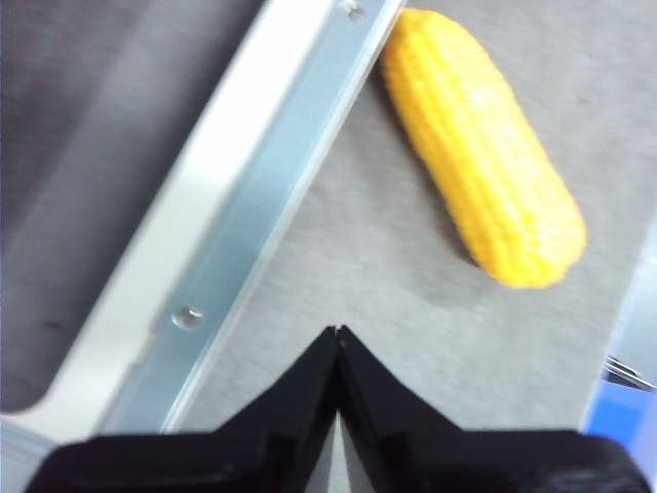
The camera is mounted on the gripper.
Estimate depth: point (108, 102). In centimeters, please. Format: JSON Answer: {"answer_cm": 19.3}
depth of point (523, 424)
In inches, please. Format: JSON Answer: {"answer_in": 9.2}
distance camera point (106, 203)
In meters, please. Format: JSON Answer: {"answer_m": 0.193}
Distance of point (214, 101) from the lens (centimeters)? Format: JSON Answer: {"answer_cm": 16.3}
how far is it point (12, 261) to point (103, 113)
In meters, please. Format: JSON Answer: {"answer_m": 0.069}
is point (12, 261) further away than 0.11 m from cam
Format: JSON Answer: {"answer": true}
